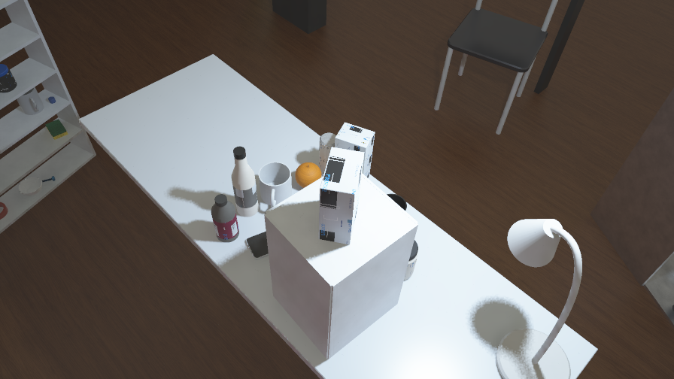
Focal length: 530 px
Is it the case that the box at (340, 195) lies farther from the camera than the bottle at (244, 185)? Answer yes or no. no
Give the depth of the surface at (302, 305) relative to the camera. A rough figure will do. 1.2 meters
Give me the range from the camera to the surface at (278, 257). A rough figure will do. 1.1 meters
